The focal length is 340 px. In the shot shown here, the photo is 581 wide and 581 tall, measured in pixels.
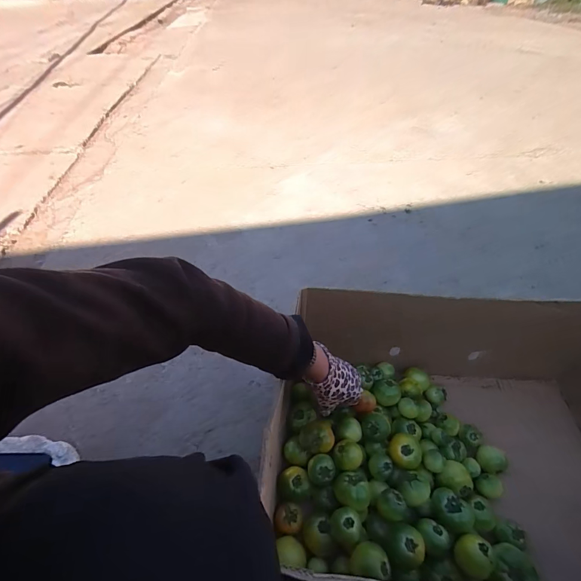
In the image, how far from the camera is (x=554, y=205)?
1.154m

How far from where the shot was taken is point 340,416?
0.565 m

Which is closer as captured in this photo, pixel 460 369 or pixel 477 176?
pixel 460 369

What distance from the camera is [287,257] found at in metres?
0.946

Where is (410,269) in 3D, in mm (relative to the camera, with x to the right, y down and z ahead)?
(328, -58, 932)

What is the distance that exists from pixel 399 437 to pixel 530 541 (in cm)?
19.9

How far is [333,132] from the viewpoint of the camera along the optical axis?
5.174 ft

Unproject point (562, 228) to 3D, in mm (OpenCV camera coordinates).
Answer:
(852, -194, 1072)

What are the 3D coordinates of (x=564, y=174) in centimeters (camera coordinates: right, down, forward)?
(106.2, -45.0, 132.6)

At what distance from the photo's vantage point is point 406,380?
1.960 ft

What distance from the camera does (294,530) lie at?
1.515ft

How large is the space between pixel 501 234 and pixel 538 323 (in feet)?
1.747

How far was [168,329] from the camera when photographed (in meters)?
0.282

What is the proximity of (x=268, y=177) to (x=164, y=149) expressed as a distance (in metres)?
0.585

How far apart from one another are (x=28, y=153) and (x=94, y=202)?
603 mm

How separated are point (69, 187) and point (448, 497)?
145.8cm

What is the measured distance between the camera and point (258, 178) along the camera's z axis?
1.288 m

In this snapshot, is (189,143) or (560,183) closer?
(560,183)

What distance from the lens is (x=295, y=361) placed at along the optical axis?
401mm

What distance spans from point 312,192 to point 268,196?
15.7 cm

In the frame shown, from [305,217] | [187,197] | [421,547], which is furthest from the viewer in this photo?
[187,197]

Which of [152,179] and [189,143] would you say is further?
[189,143]

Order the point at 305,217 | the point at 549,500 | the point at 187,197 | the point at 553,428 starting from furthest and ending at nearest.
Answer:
1. the point at 187,197
2. the point at 305,217
3. the point at 553,428
4. the point at 549,500
